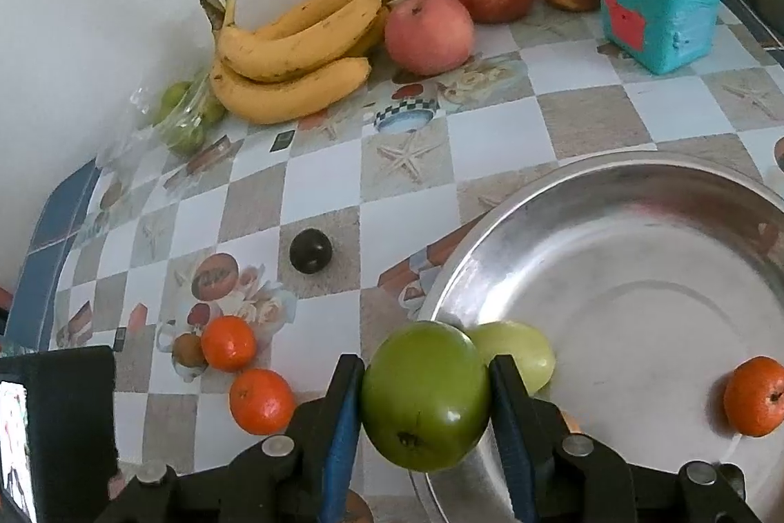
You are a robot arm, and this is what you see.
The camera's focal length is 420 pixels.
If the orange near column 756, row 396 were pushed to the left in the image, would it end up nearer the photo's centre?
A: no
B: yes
B
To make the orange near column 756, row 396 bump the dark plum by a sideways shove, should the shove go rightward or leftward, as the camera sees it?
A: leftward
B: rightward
A
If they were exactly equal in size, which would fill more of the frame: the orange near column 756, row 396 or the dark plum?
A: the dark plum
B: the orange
B
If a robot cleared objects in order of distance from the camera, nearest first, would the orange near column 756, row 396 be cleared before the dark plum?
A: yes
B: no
A
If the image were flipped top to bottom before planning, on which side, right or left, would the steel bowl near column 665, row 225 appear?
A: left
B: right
B
